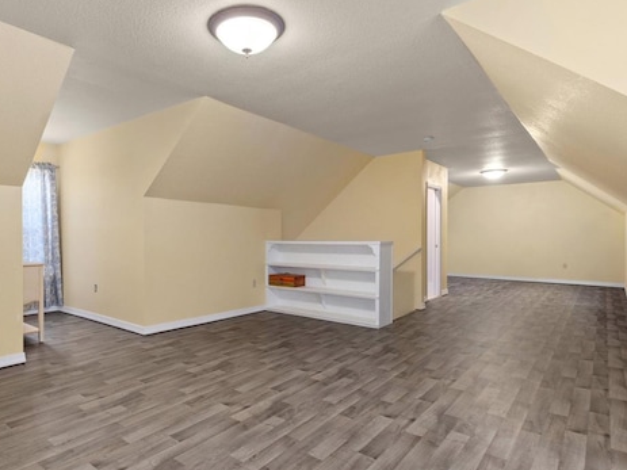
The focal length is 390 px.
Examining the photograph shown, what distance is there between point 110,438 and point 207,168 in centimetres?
313

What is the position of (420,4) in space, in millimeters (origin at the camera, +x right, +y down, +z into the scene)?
(601, -1324, 2318)

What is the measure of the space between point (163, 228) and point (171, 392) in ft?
7.58

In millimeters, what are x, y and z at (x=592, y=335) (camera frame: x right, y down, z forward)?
(3287, 1196, 5017)

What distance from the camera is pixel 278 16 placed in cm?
233

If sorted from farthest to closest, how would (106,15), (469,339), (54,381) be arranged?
1. (469,339)
2. (54,381)
3. (106,15)

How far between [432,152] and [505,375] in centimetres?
388

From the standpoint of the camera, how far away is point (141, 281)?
4430mm

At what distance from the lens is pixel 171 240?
470cm

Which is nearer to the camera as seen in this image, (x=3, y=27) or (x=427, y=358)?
(x=3, y=27)

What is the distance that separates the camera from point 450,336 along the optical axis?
4.76 meters

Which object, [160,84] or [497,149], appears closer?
[160,84]

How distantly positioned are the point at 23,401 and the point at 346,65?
3487mm

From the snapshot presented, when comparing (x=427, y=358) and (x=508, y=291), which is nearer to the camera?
(x=427, y=358)

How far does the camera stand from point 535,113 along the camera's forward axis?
3.42 metres

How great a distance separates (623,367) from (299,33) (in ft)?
13.1

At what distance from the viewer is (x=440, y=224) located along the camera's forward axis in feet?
25.9

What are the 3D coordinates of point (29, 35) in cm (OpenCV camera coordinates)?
(-192, -135, 243)

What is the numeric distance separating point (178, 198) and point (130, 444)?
320 cm

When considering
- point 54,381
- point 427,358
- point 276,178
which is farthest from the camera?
point 276,178

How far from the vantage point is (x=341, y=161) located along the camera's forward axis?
6.22 m

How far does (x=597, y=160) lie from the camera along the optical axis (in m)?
4.24

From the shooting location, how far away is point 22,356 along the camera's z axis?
3.34 meters
